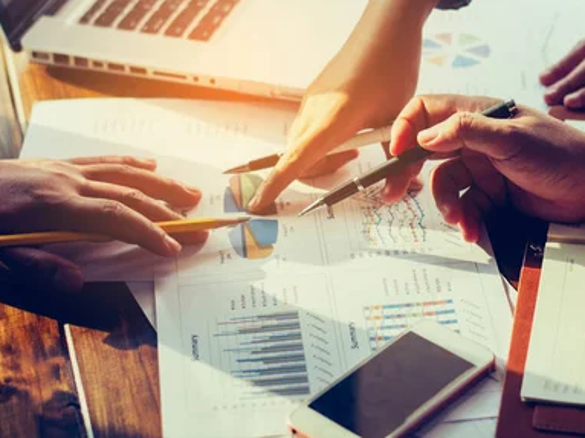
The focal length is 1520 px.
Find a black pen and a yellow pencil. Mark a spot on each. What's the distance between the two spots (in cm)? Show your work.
Black pen: pixel (396, 164), depth ≈ 89.1 cm
Yellow pencil: pixel (92, 237), depth ≈ 85.4 cm
Difference across the image ≈ 17.6 cm
Depth difference = 89.1 - 85.4 = 3.7 cm
Distance = √(difference across the image² + depth difference²) = √(17.6² + 3.7²) = 18.0 cm
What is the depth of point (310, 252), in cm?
86.8
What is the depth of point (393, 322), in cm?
81.8
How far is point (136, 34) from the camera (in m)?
1.020
